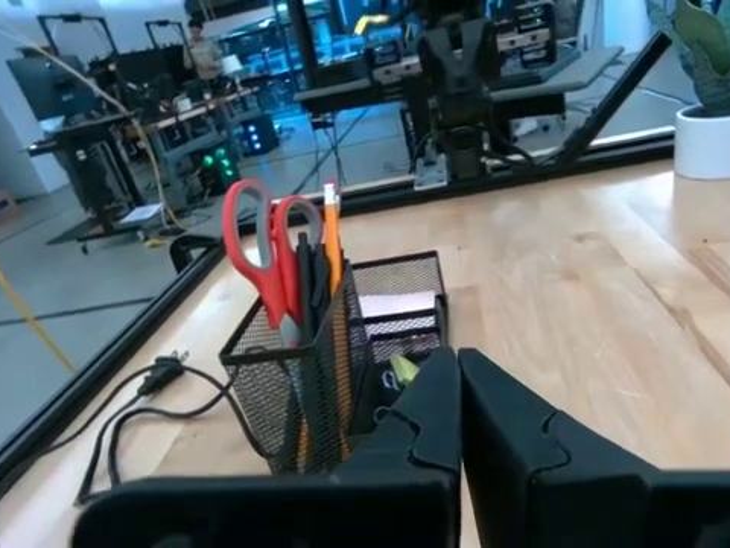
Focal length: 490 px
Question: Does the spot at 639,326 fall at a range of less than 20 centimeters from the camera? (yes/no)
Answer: No

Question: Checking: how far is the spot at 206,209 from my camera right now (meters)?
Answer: Relative to the camera, the spot at 206,209 sits at a depth of 4.197 meters.

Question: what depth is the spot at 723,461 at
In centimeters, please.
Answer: Relative to the camera, the spot at 723,461 sits at a depth of 23.6 centimeters.

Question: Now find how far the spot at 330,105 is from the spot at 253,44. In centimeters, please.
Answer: distance from the spot at 253,44 to the spot at 330,105 is roughly 344.4 centimeters

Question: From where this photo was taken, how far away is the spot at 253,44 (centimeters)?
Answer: In camera coordinates, the spot at 253,44 has a depth of 428.8 centimeters.

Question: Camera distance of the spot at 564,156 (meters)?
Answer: In camera coordinates, the spot at 564,156 has a depth of 0.679 meters.

